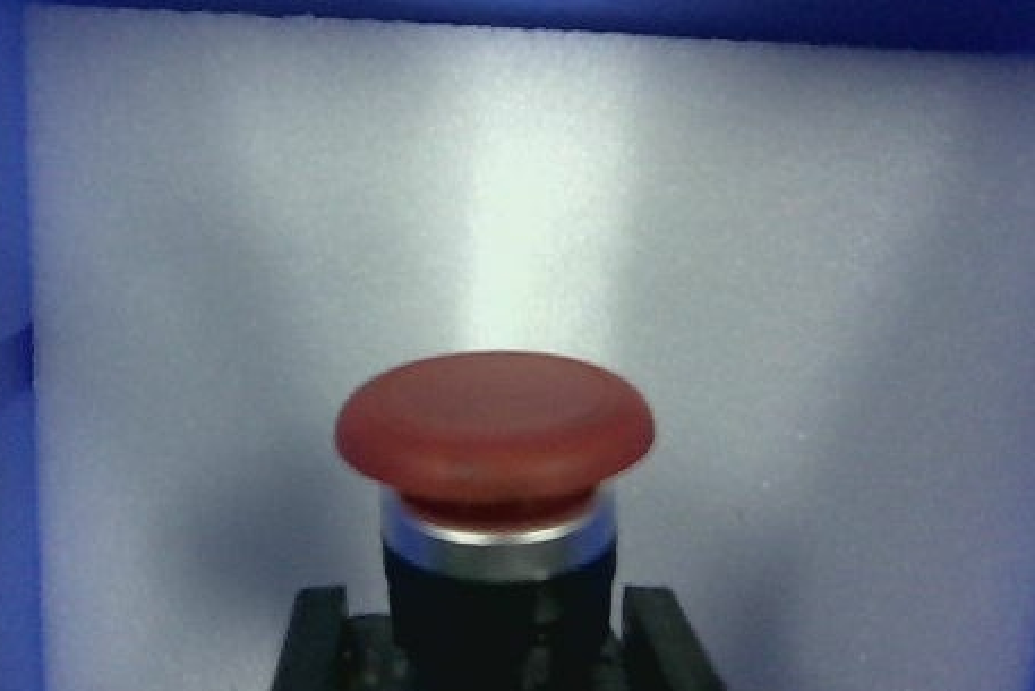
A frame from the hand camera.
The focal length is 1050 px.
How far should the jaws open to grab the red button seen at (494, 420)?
The real width of the red button seen at (494, 420) is roughly 1.7 inches.

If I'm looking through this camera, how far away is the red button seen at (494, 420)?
The distance from the camera to the red button seen at (494, 420) is 5.5 inches.

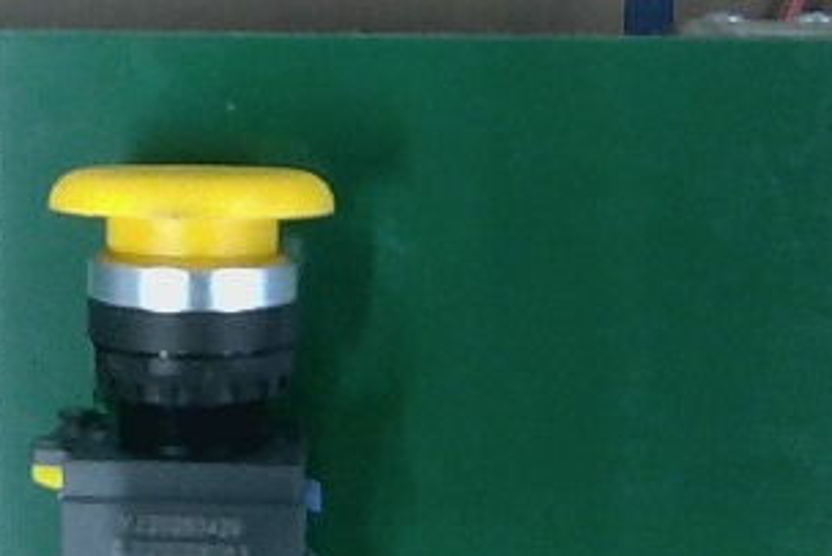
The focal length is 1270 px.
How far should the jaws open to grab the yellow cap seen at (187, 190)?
The real width of the yellow cap seen at (187, 190) is roughly 0.6 inches.

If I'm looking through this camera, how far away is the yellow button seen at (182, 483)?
The distance from the camera to the yellow button seen at (182, 483) is 6.9 inches.

